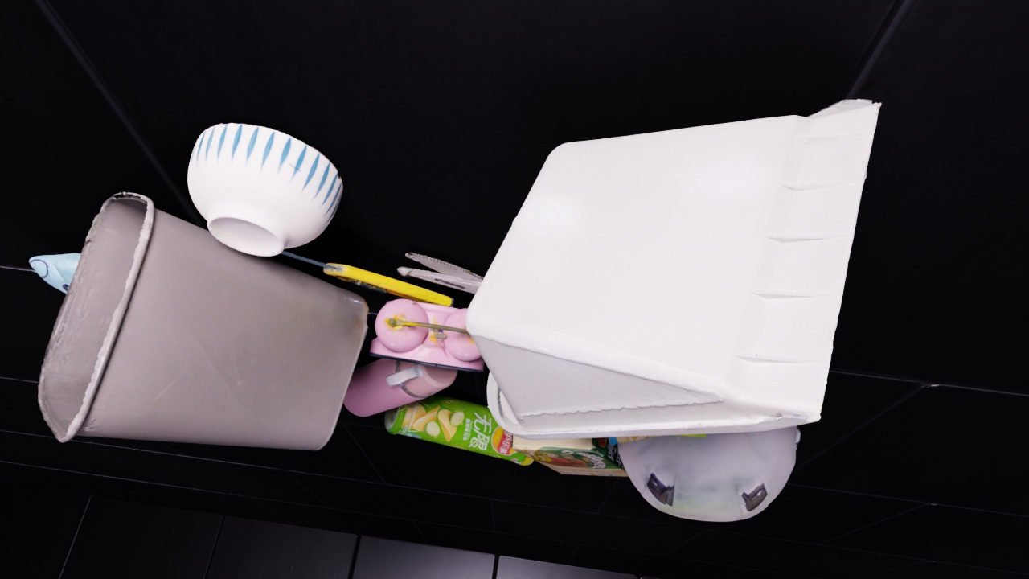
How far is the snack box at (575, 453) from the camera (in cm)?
103.0
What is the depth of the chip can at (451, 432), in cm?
105.6
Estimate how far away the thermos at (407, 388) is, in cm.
91.5
